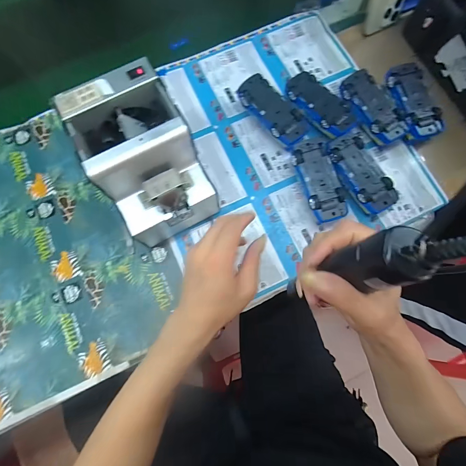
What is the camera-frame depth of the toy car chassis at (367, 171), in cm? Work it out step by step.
Edge pixels: (334, 139), (386, 209)
True span across the line of sight: about 13.5 cm
Apparent span = sqrt((386 - 334)^2 + (209 - 139)^2) = 87 px
Focal length: about 270 px
Depth = focal length * true span / apparent span = 270 * 13.5 / 87 = 41.9 cm
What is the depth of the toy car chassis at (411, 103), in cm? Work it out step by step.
Edge pixels: (400, 64), (429, 139)
True span across the line of sight: about 13.4 cm
Apparent span = sqrt((429 - 400)^2 + (139 - 64)^2) = 80 px
Depth = focal length * true span / apparent span = 270 * 13.4 / 80 = 45.2 cm
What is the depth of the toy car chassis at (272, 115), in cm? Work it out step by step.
Edge pixels: (244, 81), (302, 139)
True span across the line of sight: about 13.7 cm
Apparent span = sqrt((302 - 244)^2 + (139 - 81)^2) = 82 px
Depth = focal length * true span / apparent span = 270 * 13.7 / 82 = 45.1 cm
